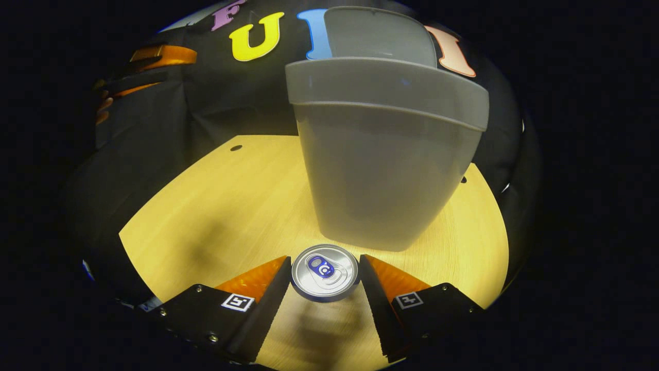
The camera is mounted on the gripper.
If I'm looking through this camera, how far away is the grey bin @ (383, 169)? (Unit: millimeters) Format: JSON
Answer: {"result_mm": 132}
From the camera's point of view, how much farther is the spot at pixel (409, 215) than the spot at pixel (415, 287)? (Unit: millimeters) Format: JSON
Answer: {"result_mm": 86}
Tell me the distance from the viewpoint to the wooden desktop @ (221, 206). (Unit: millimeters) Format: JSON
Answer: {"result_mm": 328}
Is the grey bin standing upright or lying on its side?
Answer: The grey bin is standing upright.
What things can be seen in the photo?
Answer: A can, a grey bin, a wooden tabletop, colourful letters and gripper jaws.
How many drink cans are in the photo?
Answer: One can.
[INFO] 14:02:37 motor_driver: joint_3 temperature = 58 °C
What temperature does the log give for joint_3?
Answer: 58 °C
